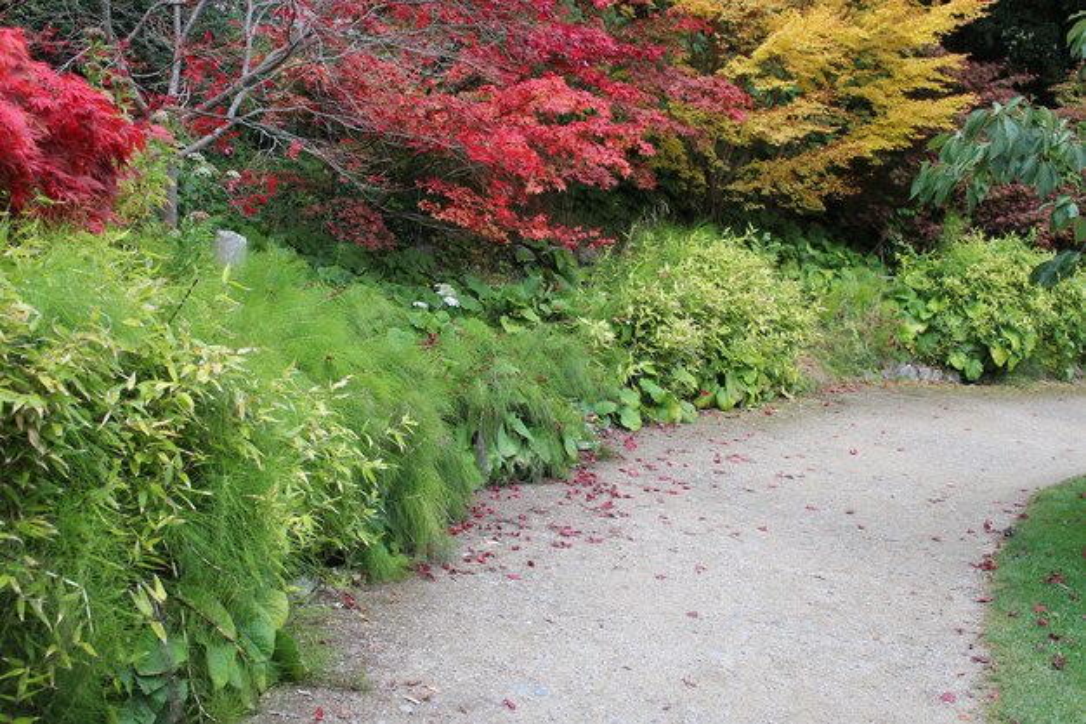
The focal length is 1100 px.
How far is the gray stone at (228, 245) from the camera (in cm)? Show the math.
Edges: (230, 230), (230, 265)
Physical span ~ 18.4 cm
Span in the image = 265 - 230 = 35 px
Depth = focal length * physical span / span in the image = 1100 * 18.4 / 35 = 578.3 cm
